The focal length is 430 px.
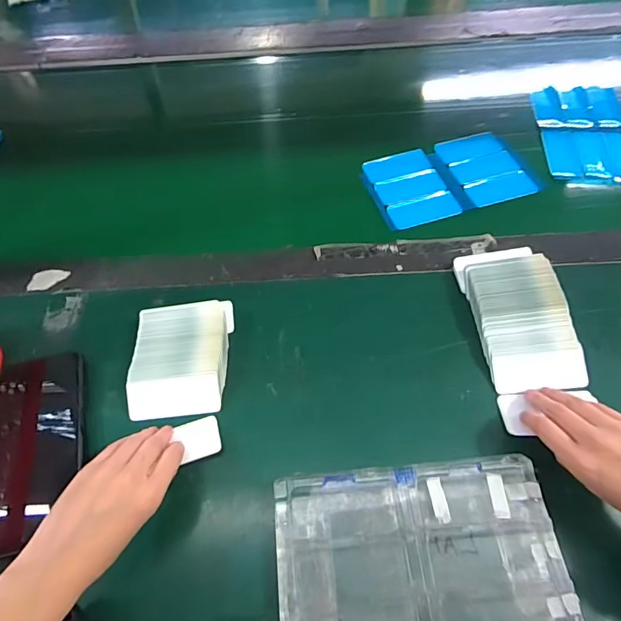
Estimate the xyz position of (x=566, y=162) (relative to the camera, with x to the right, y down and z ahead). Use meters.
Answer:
(0.329, -0.190, 0.567)

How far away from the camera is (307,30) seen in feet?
2.484

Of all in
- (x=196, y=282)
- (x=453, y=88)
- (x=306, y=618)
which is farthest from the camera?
(x=453, y=88)

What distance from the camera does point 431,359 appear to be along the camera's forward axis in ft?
1.361

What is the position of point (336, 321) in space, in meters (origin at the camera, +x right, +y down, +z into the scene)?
(0.026, 0.012, 0.435)

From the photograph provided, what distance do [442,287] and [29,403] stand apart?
44.3cm

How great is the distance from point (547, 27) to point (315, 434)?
77.3cm

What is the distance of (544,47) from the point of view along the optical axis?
2.375 ft

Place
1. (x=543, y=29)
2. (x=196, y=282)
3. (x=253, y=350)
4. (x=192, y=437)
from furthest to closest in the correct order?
(x=543, y=29), (x=196, y=282), (x=253, y=350), (x=192, y=437)

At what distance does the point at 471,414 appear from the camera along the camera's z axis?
0.386m

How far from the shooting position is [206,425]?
379 millimetres

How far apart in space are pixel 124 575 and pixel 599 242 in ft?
1.852

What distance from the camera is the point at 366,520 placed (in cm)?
34.0

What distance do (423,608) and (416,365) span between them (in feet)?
0.631

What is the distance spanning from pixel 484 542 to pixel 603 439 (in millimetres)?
115

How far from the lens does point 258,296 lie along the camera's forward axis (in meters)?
0.452

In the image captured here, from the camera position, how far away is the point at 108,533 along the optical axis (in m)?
0.275

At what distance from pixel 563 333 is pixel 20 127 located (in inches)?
31.95

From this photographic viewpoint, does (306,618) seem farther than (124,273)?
No

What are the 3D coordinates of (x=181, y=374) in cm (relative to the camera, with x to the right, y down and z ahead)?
(-11.9, 6.0, 39.4)

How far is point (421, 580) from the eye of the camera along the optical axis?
311 mm

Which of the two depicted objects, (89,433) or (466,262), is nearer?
(89,433)
